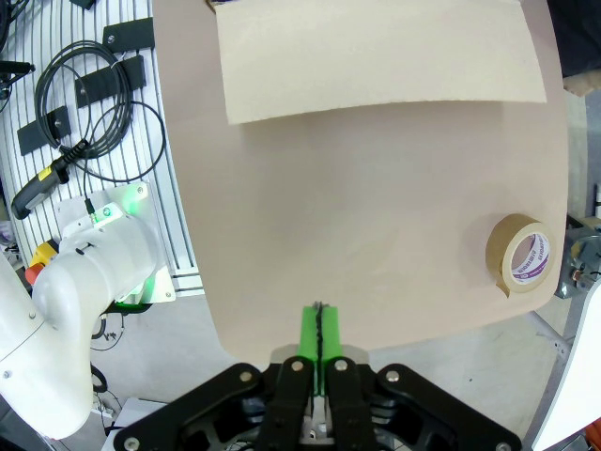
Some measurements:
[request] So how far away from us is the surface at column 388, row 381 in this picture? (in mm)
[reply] 97 mm
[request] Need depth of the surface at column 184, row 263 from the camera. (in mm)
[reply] 618 mm
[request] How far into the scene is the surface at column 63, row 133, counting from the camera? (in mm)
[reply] 517 mm
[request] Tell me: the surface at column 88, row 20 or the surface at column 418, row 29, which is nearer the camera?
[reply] the surface at column 418, row 29
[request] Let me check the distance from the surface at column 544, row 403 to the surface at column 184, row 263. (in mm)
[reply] 2680 mm
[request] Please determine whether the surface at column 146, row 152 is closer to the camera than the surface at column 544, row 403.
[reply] yep
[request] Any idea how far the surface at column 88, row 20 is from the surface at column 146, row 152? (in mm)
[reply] 315 mm
